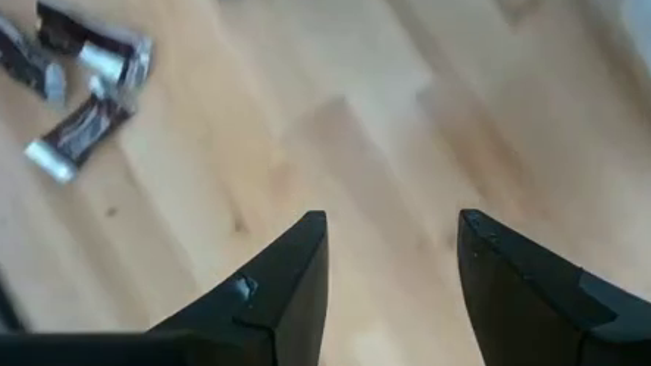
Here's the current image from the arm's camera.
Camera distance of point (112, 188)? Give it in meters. The camera is 0.305 meters from point (112, 188).
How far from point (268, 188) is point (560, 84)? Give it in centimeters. About 15.8 centimeters, straight-line.
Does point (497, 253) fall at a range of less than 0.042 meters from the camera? no
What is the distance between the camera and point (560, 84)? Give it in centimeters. Its depth is about 20.9 centimeters.
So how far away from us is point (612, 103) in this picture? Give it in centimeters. Its depth is about 20.3 centimeters.
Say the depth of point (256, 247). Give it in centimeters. It's about 27.7 centimeters away.
